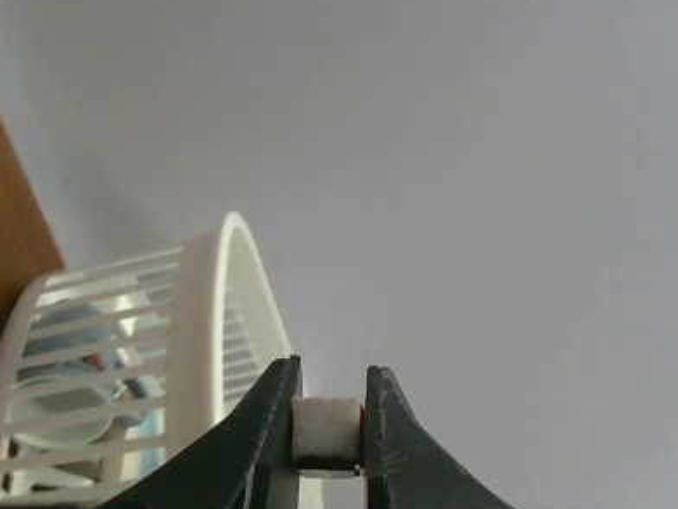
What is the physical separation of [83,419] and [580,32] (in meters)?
0.45

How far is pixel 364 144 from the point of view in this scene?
57.5 centimetres

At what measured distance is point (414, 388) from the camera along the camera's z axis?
28.49 inches

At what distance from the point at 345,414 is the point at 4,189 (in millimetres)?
460

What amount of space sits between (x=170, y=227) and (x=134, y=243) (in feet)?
0.12

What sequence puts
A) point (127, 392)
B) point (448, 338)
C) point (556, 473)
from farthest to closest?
point (556, 473) → point (448, 338) → point (127, 392)

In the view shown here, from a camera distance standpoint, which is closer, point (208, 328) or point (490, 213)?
point (208, 328)

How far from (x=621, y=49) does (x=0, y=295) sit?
19.83 inches

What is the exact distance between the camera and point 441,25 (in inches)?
20.63

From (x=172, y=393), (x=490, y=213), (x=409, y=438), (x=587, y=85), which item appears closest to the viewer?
(x=409, y=438)

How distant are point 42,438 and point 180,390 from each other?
9.5 cm

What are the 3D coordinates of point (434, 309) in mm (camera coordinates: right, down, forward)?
(96, 55, 669)

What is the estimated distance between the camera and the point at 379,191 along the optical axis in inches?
23.58

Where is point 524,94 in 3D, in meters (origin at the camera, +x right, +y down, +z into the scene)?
(0.154, -0.132, 0.555)

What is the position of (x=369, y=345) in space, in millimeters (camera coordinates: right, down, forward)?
(31, 93, 690)

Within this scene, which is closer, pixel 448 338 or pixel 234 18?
pixel 234 18

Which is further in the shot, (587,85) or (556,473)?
(556,473)

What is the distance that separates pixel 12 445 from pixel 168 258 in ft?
0.49

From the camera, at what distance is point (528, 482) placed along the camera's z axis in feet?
2.67

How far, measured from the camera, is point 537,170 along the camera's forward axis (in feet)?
1.95

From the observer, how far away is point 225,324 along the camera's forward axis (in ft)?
2.01

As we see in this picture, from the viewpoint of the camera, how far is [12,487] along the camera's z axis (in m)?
0.38

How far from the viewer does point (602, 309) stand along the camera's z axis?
68.0 cm
